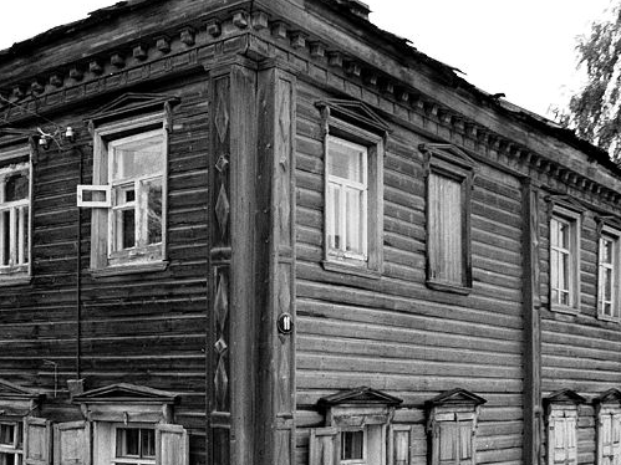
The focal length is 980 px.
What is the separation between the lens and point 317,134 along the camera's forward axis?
11503 millimetres

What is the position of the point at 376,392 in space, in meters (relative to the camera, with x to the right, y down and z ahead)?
(0.79, 1.93, 11.81)

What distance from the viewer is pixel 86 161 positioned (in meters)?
12.1

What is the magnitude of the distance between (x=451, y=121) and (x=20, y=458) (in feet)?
24.5

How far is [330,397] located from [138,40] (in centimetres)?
462

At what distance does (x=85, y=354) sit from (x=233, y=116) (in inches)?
139

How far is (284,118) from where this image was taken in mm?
10769

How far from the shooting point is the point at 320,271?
11328 millimetres

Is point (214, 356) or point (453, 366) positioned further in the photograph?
point (453, 366)

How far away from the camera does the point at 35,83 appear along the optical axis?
12.6 meters

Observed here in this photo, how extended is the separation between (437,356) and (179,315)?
416cm

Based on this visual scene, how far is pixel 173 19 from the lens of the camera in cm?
1091

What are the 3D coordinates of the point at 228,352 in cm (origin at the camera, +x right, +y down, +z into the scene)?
(-86, 126, 1022)

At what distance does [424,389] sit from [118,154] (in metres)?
5.03

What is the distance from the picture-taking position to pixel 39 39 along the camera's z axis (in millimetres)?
12090

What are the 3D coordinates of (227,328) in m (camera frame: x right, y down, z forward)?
(-0.88, 1.01, 10.28)

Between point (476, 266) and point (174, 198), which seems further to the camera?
point (476, 266)

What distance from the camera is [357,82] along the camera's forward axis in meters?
12.2

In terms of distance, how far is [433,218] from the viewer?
1354 centimetres

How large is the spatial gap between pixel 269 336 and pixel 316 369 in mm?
1040

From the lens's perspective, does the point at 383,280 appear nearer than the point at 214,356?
No
